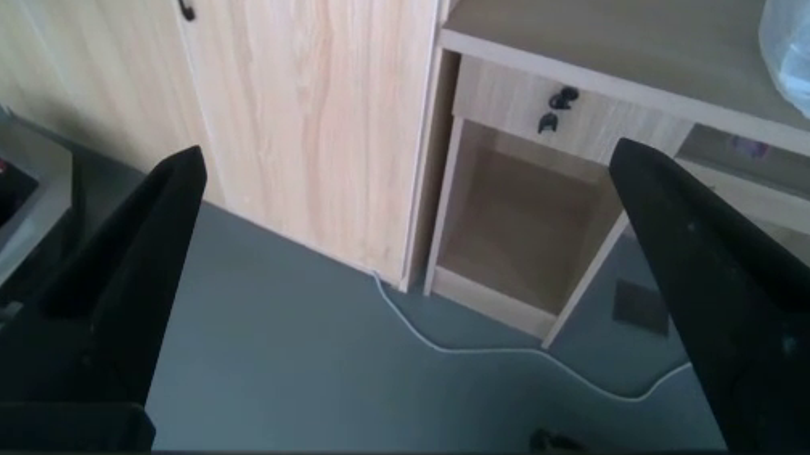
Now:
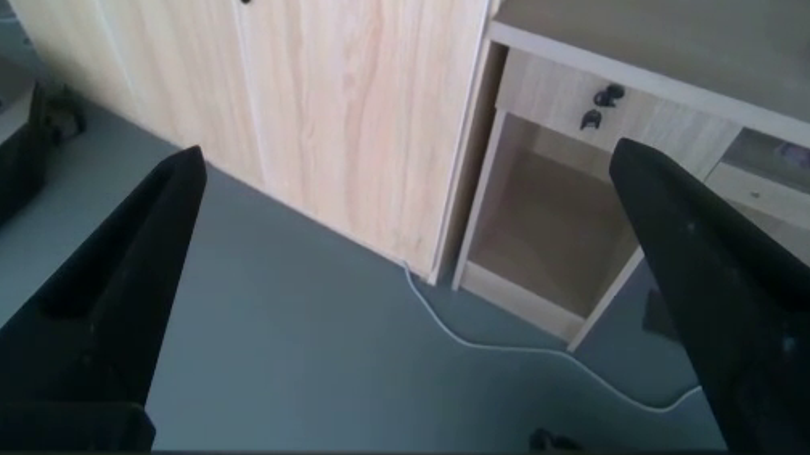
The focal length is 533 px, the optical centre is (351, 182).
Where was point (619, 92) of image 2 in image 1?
[573, 94]
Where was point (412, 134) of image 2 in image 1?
[371, 145]
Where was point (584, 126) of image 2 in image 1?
[541, 129]
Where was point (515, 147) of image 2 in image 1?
[475, 153]
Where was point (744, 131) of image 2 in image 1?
[696, 126]
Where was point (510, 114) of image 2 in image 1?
[467, 121]
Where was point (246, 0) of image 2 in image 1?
[190, 18]
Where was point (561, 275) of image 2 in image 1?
[530, 274]
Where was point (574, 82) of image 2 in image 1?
[528, 87]
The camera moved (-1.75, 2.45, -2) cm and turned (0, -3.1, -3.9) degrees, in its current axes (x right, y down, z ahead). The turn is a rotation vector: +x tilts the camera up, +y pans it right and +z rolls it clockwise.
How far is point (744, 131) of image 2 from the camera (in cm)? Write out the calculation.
In image 1: (696, 126)
Lens distortion: small
With the camera's turn undone = (696, 126) rotated by (0, 3.1, 3.9) degrees = (742, 149)
Parallax in y = 149 - 131 = 18 px
Pixels from centre = 149 - 182 = -33 px
Depth = (focal length * move down - pixels from centre * move ahead) / parallax = (533 * 2.45 - (-33) * (-2)) / 18 = (1305.85 - 66) / 18 = 1239.85 / 18 = 68.9 cm
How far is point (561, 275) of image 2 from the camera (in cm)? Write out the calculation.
In image 1: (530, 274)
Lens distortion: small
With the camera's turn undone = (530, 274) rotated by (0, 3.1, 3.9) degrees = (556, 289)
Parallax in y = 289 - 275 = 14 px
Pixels from centre = 289 - 182 = 107 px
Depth = (focal length * move down - pixels from centre * move ahead) / parallax = (533 * 2.45 - 107 * (-2)) / 14 = (1305.85 - (-214)) / 14 = 1519.85 / 14 = 108.6 cm
